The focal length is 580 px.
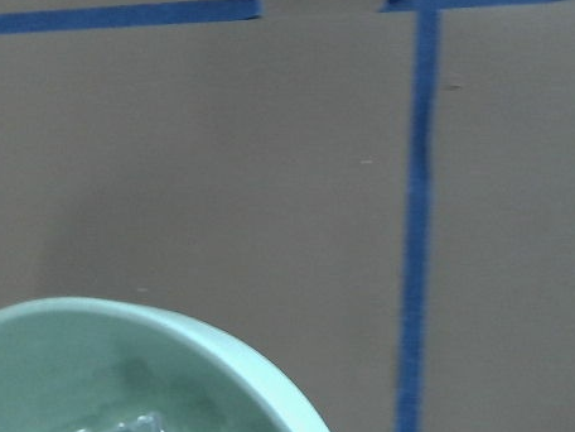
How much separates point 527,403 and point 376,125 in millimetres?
128

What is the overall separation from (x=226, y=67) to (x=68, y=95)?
77mm

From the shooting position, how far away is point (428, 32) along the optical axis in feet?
0.793

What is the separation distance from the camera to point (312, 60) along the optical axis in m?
0.252

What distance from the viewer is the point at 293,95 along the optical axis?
25.3 cm

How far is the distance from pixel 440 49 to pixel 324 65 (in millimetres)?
49

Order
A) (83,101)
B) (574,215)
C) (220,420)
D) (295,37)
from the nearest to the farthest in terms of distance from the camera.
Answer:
(220,420)
(574,215)
(295,37)
(83,101)

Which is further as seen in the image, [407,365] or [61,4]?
[61,4]

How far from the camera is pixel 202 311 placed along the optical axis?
0.258 metres

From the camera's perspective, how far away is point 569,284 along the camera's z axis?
0.737 feet

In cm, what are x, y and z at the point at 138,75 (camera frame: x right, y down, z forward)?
(-6.8, -6.4, 27.0)

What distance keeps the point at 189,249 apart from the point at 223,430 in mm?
93

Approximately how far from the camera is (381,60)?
245 mm

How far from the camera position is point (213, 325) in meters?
0.256

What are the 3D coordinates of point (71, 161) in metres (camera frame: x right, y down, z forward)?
(-0.100, -0.025, 0.276)

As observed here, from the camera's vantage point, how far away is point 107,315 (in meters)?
0.189

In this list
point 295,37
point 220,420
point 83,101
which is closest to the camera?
point 220,420

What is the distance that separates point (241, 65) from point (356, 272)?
103 mm

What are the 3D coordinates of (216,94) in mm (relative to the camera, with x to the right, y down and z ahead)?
(-31, -54, 261)

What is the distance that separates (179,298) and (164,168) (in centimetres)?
5.9

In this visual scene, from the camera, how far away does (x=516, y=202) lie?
0.231m

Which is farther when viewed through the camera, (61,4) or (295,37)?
(61,4)

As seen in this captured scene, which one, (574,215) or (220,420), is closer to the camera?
(220,420)
